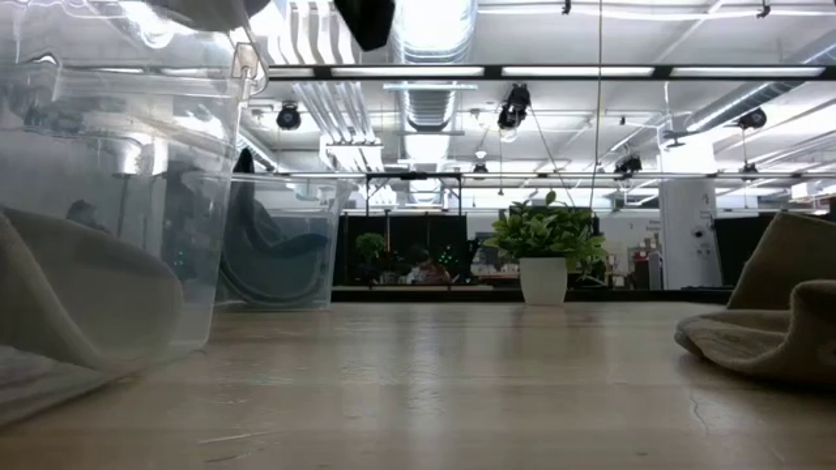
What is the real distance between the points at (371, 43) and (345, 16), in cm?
3.8
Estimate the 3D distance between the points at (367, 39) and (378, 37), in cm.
0.8
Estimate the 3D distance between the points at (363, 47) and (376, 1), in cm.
3.4
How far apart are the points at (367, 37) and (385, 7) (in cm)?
2.5
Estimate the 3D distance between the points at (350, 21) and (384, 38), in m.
0.032
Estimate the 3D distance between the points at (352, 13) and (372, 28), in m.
0.040
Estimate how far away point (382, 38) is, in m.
0.329
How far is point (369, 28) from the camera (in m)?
0.314
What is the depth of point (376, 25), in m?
0.314
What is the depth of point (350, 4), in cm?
34.6
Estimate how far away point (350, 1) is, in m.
0.347
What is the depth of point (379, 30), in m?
0.320
